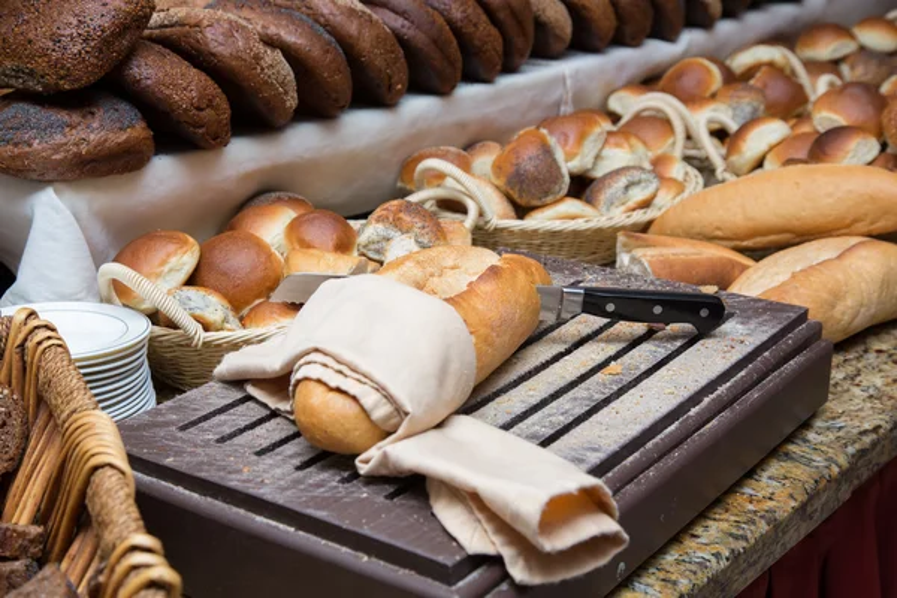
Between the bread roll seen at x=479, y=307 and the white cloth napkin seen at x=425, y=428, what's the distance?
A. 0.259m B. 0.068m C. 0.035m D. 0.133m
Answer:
D. 0.133m
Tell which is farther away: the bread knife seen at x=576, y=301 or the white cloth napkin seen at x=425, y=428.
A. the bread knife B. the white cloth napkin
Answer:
A. the bread knife
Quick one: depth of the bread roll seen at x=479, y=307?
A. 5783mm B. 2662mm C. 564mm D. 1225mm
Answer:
D. 1225mm
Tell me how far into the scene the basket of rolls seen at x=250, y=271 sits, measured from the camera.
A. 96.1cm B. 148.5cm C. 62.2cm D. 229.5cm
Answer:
B. 148.5cm
